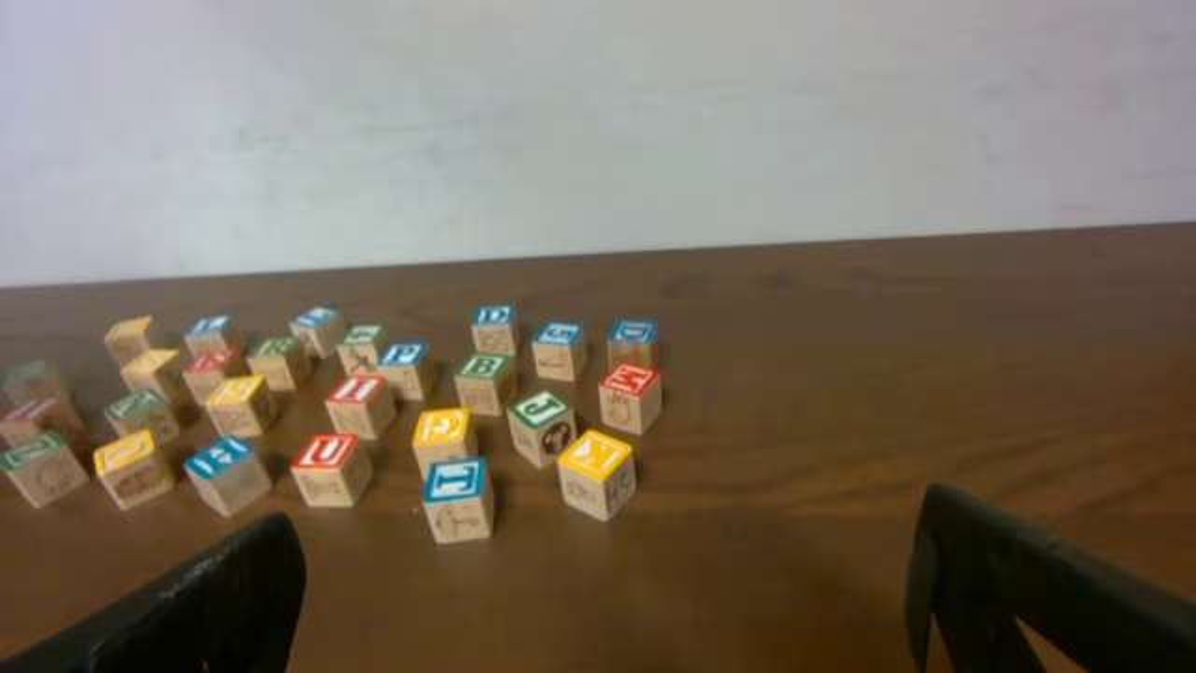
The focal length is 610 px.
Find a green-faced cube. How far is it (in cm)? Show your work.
Location: (542, 414)
Edge pixels: (518, 451), (562, 401)
Size in the image = sqrt((562 - 518)**2 + (451 - 401)**2) = 67 px
True size ~ 4.1 cm
Distance = focal length * true size / size in the image = 610 * 4.1 / 67 = 37.3 cm
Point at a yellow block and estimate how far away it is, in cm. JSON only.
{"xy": [595, 455], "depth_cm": 32.2}
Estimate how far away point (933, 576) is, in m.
0.09
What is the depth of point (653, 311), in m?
0.51
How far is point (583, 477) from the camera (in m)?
0.31
